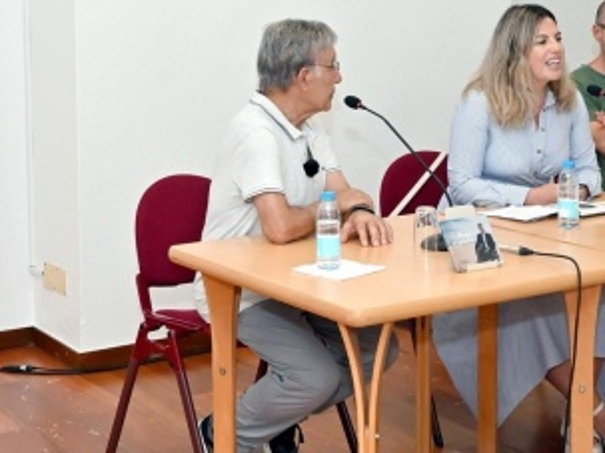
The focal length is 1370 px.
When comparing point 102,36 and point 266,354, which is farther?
point 102,36

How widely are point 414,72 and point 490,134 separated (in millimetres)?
1445

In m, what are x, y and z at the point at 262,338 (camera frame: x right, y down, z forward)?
(-0.10, 0.28, 3.51)

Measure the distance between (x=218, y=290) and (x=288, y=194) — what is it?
15.0 inches

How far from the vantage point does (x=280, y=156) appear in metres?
3.56

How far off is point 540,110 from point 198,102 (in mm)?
1476

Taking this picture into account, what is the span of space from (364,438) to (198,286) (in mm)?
991

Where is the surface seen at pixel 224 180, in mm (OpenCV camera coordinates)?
(-207, -122, 3640)

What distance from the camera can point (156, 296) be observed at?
509cm

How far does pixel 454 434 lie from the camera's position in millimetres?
4181

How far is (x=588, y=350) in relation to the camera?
323cm

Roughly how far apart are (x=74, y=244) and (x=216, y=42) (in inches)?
35.8

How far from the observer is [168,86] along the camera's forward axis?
16.4 feet

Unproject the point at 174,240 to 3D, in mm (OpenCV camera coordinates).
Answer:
(-365, 39, 3922)

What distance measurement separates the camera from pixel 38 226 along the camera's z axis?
17.1 ft

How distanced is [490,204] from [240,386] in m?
1.17

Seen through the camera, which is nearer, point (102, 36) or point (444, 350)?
point (444, 350)

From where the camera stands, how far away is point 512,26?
4050 millimetres

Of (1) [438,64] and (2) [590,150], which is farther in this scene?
(1) [438,64]

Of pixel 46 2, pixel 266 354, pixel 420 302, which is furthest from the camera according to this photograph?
pixel 46 2

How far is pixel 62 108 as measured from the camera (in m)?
4.93

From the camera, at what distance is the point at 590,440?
326 cm

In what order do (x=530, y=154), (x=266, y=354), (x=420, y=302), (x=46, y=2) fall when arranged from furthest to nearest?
1. (x=46, y=2)
2. (x=530, y=154)
3. (x=266, y=354)
4. (x=420, y=302)
